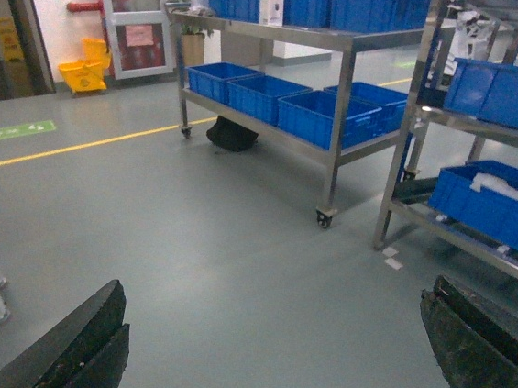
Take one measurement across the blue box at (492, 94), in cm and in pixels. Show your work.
Real span ~ 17.7 cm
Edges: (487, 120), (499, 64)
Span in pixels = sqrt((499 - 487)**2 + (120 - 64)**2) = 57 px
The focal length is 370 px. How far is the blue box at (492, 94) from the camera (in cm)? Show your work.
Distance from the camera = focal length * real span / span in pixels = 370 * 17.7 / 57 = 114.9 cm
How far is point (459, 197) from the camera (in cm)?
145.2
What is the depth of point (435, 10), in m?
1.223
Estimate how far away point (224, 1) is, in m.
2.250
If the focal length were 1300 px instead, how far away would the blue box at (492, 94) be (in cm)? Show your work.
Distance from the camera = focal length * real span / span in pixels = 1300 * 17.7 / 57 = 403.7 cm
